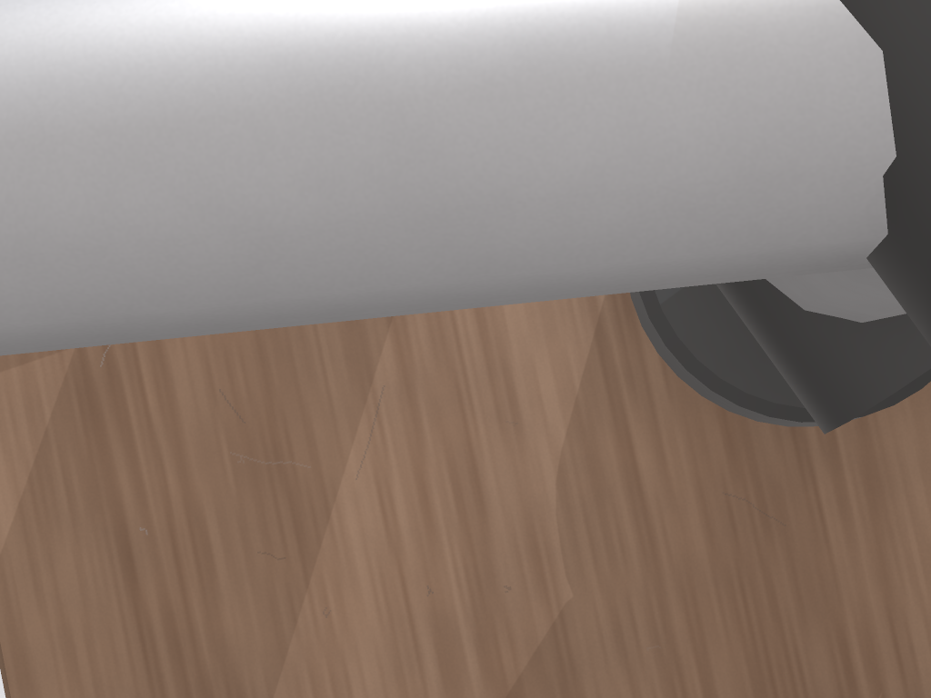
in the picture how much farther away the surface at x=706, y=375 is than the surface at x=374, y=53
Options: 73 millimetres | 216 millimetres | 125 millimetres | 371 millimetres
371 millimetres
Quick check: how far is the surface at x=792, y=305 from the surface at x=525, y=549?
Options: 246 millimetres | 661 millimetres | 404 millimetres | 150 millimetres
150 millimetres
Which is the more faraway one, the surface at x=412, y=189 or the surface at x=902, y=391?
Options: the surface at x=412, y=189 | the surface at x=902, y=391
the surface at x=902, y=391
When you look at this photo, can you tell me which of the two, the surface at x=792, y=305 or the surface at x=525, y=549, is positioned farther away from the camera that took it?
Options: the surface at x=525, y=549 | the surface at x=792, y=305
the surface at x=525, y=549
